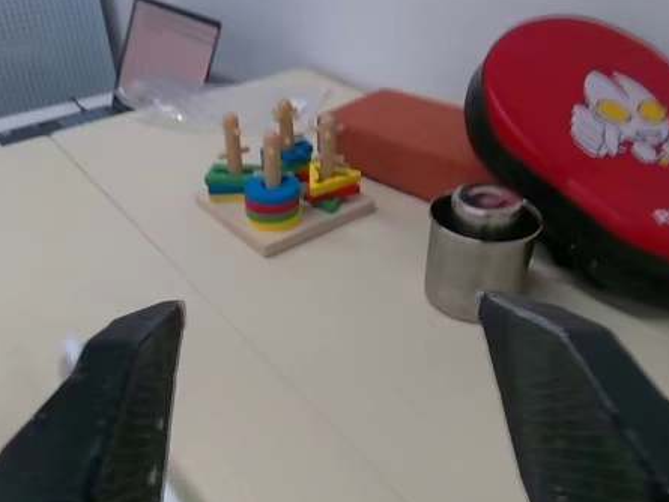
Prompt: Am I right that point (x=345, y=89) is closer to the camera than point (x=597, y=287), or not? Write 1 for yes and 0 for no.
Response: 0

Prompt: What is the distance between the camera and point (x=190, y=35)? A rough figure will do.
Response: Maybe 1.04 m.

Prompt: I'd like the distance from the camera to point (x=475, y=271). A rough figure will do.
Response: About 0.41 m.

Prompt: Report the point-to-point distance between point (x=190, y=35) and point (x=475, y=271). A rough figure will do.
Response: My estimate is 0.82 m.

